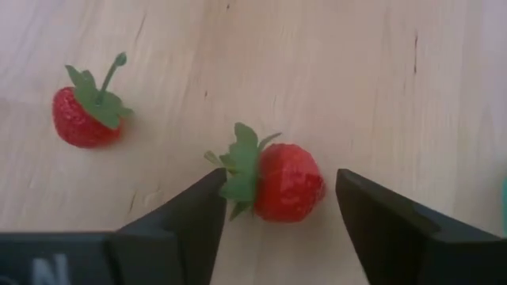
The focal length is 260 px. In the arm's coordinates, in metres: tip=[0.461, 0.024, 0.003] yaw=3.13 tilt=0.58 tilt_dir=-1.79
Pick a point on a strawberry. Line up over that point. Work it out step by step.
Strawberry: pixel (279, 181)
Where the gripper would land: (278, 185)
Offset right in the image: about -0.003 m
Offset up in the image: about 0.001 m
Image right, in the arm's axes = (cos(yaw), sin(yaw)) = (cos(3.13), sin(3.13)) = (-1.000, 0.012)
Image up, in the arm's axes = (-sin(yaw), cos(yaw)) = (-0.012, -1.000)
Move = offset right * image right + offset up * image up = -0.003 * (-1.000, 0.012) + 0.001 * (-0.012, -1.000) = (0.003, -0.001) m
Goal = tip + move = (0.461, 0.024) + (0.003, -0.001) = (0.464, 0.023) m
Distance to move = sqrt(0.003^2 + (-0.001)^2) = 0.003 m
Lined up already (within 0.02 m)? 0.003 < 0.02, so yes
